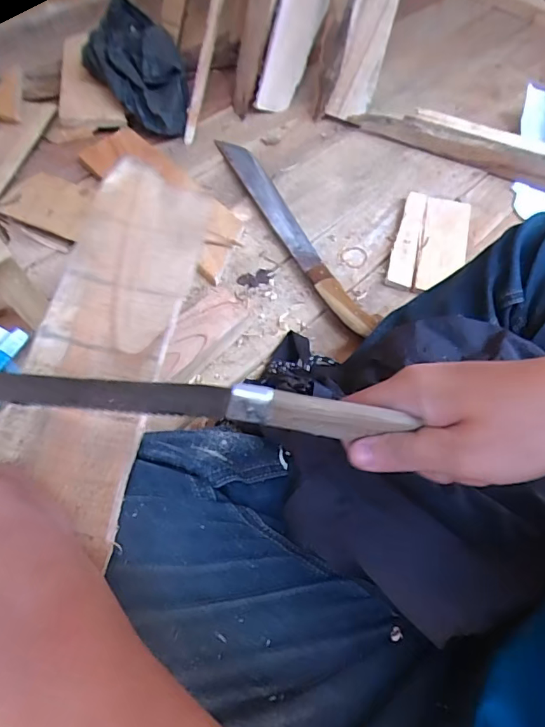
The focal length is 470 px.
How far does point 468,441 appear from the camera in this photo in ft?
0.694

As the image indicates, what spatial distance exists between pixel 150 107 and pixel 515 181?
58.1 cm

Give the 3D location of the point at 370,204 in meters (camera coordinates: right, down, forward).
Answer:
(0.149, -0.241, 0.714)

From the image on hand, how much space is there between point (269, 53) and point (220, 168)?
21.7cm

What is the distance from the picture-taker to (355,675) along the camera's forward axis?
0.822 ft

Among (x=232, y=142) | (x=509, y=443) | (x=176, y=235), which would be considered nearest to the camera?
(x=509, y=443)

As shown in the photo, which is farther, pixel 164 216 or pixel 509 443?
pixel 164 216

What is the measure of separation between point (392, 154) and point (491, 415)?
68.5 centimetres

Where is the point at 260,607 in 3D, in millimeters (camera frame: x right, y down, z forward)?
(-6, 126, 246)

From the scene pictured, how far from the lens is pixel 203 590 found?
0.791 feet

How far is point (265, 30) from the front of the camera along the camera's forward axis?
0.735 metres

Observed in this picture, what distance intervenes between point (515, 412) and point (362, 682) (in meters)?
0.165

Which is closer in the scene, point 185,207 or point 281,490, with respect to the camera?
point 281,490

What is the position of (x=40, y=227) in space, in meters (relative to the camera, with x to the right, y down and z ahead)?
(-0.312, -0.182, 0.636)

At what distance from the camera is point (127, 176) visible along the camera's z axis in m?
0.377

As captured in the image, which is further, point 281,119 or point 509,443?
point 281,119

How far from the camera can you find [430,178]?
2.457 ft

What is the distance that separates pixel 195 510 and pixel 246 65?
29.66 inches

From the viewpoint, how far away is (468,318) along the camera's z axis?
38.1 cm

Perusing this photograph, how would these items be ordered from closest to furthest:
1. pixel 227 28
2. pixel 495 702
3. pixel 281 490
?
1. pixel 495 702
2. pixel 281 490
3. pixel 227 28

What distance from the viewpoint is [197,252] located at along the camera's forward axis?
0.343 m

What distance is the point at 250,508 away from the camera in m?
0.282

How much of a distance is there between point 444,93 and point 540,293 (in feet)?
2.196
